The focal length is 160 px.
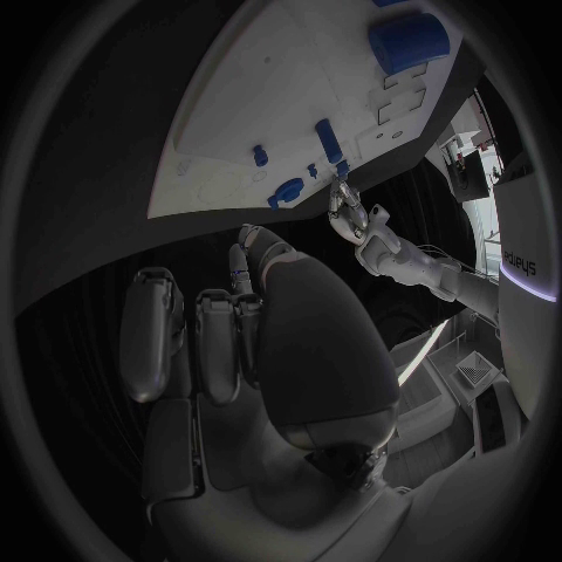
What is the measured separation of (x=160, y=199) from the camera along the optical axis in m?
0.144

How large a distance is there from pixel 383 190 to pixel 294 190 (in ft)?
3.885

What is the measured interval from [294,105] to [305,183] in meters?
0.223

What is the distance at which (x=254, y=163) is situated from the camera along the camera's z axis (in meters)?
0.155

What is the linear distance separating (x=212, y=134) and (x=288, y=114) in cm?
6.6

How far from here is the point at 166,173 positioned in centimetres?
11.8

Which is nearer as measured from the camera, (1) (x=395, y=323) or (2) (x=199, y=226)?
(2) (x=199, y=226)

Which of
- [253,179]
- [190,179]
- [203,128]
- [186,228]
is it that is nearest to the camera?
[203,128]

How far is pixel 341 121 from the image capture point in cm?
13.3

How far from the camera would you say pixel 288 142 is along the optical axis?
0.474ft

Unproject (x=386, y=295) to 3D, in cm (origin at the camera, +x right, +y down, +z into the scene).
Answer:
(80.2, 9.3, 99.2)

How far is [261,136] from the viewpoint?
0.122m

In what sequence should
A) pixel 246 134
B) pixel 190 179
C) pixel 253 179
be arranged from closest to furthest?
pixel 246 134
pixel 190 179
pixel 253 179

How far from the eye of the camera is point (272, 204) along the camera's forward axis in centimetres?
31.1

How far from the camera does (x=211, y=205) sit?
0.744ft

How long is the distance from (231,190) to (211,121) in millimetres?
135

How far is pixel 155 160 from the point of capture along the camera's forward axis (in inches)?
4.00

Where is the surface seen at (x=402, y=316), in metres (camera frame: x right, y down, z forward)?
(0.966, 0.230, 0.986)

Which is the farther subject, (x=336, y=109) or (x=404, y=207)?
(x=404, y=207)

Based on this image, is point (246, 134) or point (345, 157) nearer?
point (246, 134)

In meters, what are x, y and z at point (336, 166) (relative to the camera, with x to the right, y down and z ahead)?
(0.113, -0.175, 0.261)

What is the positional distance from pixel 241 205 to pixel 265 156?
163 millimetres

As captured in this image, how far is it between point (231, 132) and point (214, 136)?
0.045 feet
